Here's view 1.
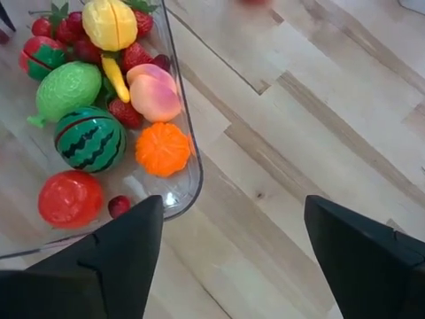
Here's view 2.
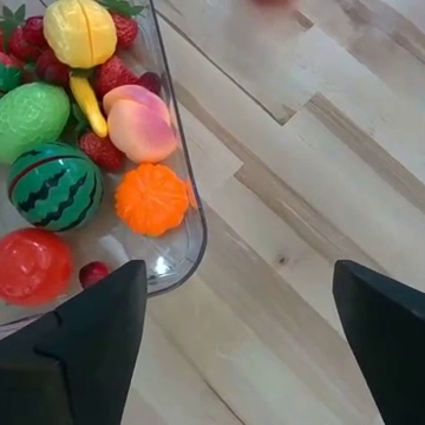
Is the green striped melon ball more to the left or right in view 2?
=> left
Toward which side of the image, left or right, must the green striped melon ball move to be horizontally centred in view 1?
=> right
